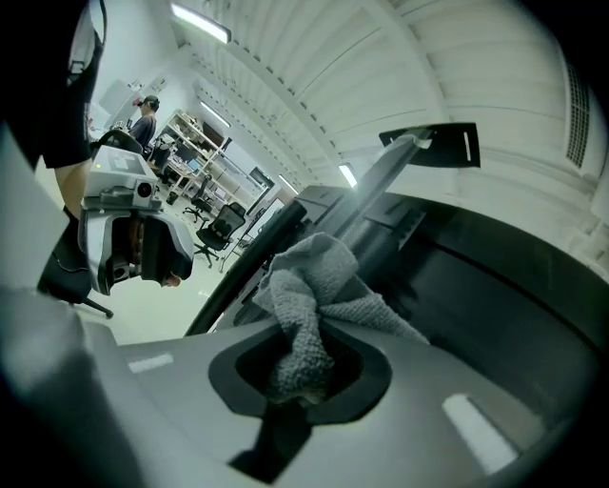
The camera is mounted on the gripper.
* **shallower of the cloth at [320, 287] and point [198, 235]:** The cloth at [320, 287].
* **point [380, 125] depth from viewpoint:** 1.20 m.
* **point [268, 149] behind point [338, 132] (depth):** 2.42 m.
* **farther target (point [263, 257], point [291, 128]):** Point [291, 128].
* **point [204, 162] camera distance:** 3.52 m.
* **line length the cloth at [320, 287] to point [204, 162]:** 5.26 m.
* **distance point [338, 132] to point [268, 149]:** 3.31 m.
